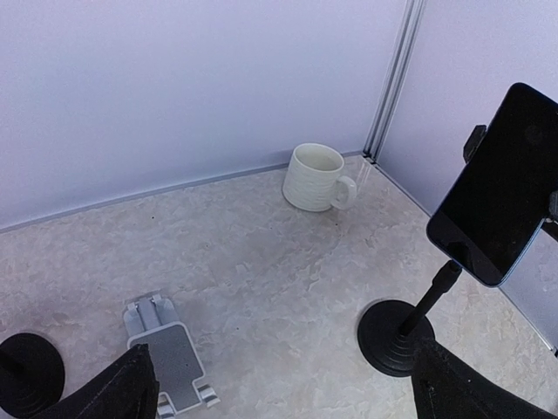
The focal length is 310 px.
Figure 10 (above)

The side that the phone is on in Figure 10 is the right.
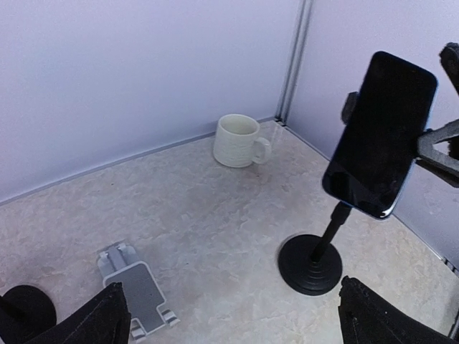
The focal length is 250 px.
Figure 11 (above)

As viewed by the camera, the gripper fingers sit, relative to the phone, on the left.
